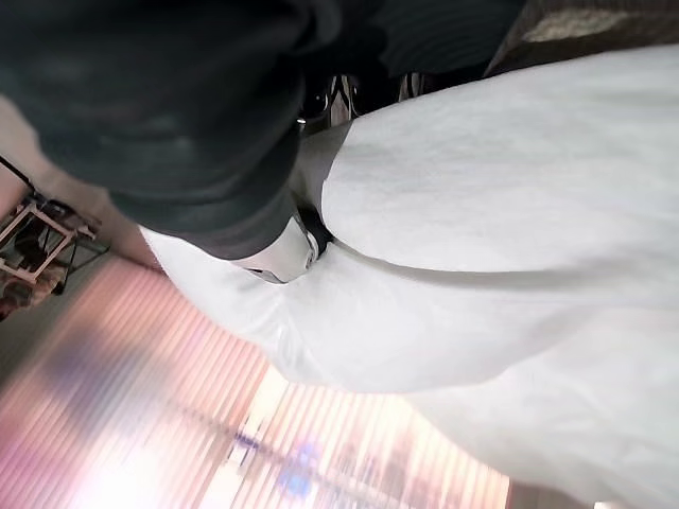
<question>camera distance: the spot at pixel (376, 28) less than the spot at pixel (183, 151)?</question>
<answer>no</answer>
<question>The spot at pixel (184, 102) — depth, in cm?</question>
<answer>6.6</answer>
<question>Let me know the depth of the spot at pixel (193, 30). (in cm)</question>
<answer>6.2</answer>
